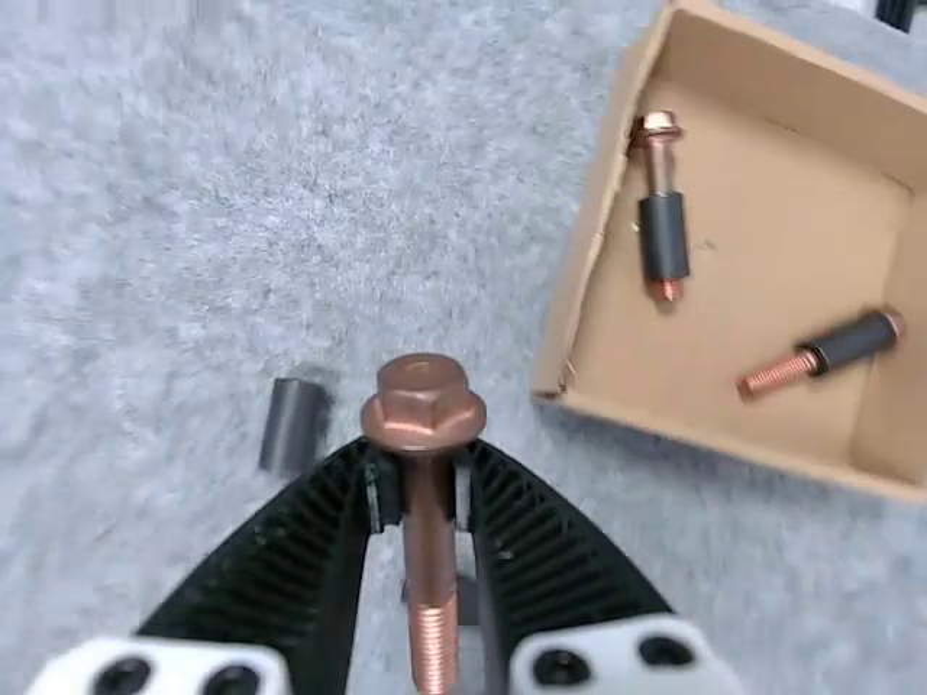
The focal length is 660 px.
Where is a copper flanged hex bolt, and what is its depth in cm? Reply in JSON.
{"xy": [422, 410], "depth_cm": 11.9}
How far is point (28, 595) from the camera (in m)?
0.221
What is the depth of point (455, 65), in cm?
25.5
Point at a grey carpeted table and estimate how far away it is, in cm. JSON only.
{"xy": [175, 217], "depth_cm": 23.5}
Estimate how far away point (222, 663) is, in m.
0.073
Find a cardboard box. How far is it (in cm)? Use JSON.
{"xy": [578, 304], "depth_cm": 22.3}
